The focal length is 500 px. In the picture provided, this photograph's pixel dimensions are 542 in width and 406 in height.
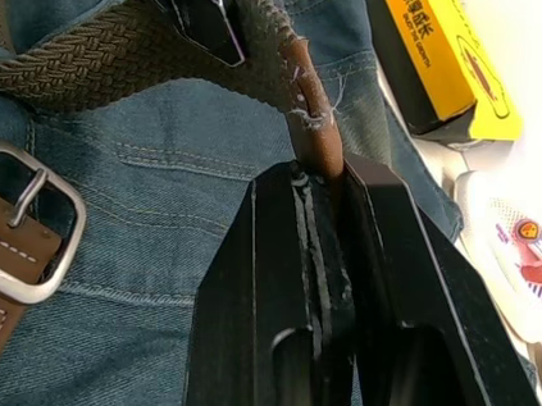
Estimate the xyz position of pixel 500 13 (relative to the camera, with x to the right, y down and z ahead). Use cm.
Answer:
(29.1, -24.1, 61.0)

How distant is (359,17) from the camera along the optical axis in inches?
15.27

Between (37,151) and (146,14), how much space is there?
7.3 cm

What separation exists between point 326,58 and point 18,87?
0.269 m

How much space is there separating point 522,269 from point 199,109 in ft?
1.347

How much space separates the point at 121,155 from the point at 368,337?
0.174 meters

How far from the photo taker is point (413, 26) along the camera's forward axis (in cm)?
52.3

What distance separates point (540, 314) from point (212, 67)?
498mm

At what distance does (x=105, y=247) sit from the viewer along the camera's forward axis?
18.9 cm

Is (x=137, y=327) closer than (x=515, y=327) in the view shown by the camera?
Yes

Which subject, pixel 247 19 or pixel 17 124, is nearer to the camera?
pixel 247 19

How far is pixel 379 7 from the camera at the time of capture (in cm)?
55.3

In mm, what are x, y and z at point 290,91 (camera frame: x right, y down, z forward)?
(3, -19, 85)

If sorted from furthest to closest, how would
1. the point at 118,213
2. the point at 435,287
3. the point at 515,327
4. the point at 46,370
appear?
the point at 515,327 → the point at 118,213 → the point at 46,370 → the point at 435,287

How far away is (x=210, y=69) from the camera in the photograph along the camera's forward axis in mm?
135

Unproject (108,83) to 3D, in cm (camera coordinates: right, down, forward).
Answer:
(-5.2, -3.8, 15.8)

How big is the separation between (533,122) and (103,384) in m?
0.573

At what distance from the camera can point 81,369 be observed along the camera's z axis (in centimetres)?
16.6

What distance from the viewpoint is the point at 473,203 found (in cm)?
51.9

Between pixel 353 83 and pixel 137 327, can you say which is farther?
pixel 353 83

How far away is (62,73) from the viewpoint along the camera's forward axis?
0.157 meters

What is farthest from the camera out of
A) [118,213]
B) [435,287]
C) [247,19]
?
[118,213]

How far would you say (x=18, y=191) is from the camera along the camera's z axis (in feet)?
0.516
